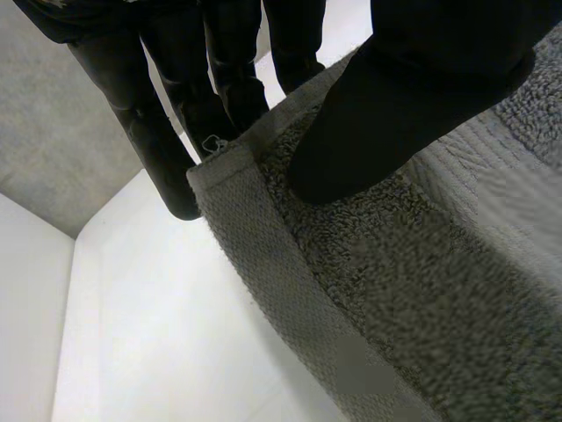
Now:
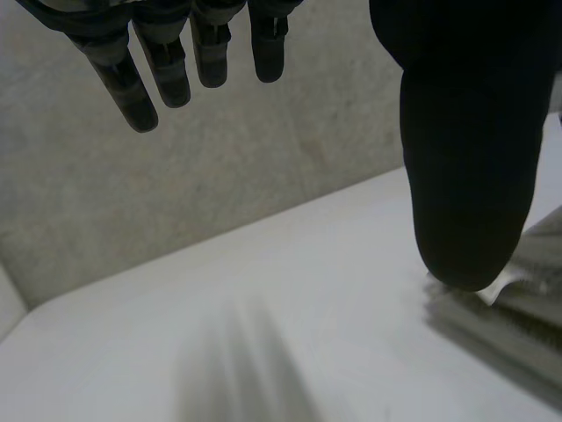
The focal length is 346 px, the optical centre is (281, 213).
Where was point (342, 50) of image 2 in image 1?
out of view
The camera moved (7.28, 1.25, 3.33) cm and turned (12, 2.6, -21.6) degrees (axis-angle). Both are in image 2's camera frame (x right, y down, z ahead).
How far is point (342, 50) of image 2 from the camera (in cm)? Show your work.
In image 1: out of view, so can't triangulate
Estimated depth ~ 68.6 cm
